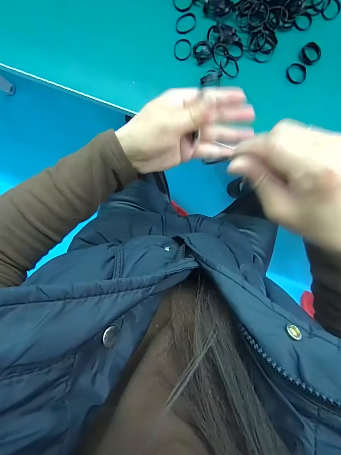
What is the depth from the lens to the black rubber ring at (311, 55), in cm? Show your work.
Edges: (310, 41), (310, 65)
Physical size across the line of sight ≈ 3.3 cm
Size in the image = 65 - 41 = 24 px
Focal length ≈ 250 px
Depth = focal length * physical size / size in the image = 250 * 3.3 / 24 = 34.4 cm
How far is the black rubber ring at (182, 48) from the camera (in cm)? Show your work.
Edges: (182, 38), (182, 61)
Physical size across the line of sight ≈ 3.1 cm
Size in the image = 61 - 38 = 23 px
Depth = focal length * physical size / size in the image = 250 * 3.1 / 23 = 33.7 cm
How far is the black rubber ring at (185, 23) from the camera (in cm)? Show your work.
Edges: (185, 13), (185, 34)
Physical size across the line of sight ≈ 2.9 cm
Size in the image = 34 - 13 = 21 px
Depth = focal length * physical size / size in the image = 250 * 2.9 / 21 = 34.5 cm
